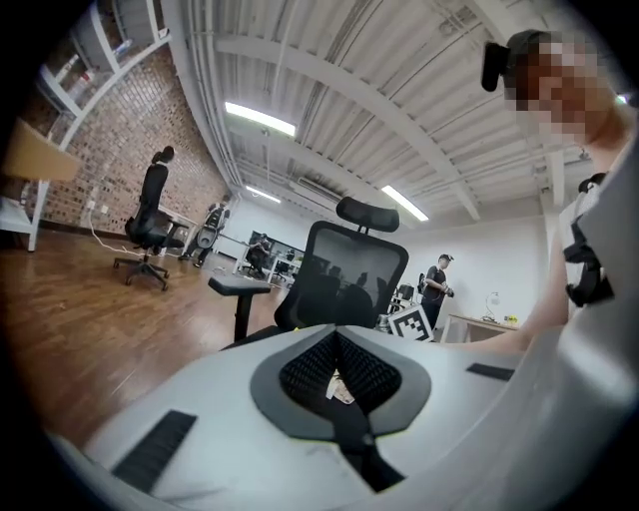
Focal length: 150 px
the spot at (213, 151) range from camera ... 253.8 cm
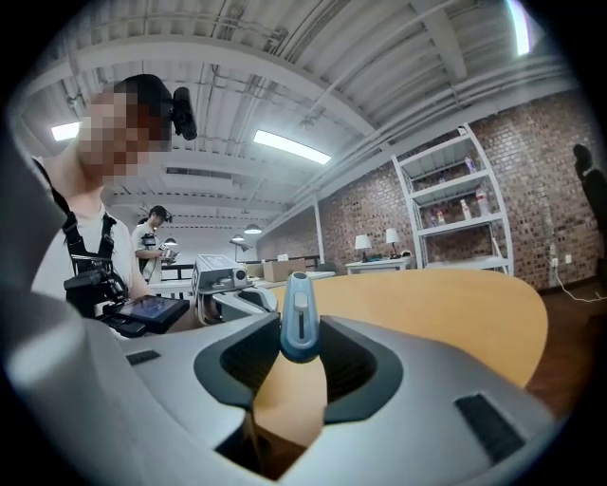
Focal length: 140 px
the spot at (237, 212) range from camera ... 461.8 cm
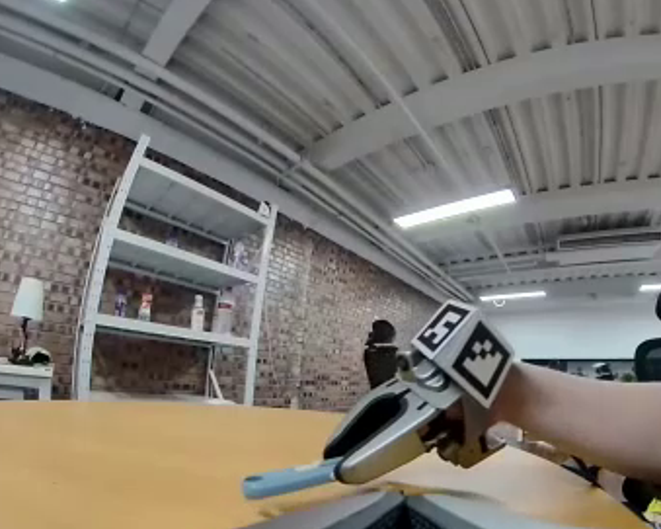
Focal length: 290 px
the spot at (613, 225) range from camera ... 291.6 cm
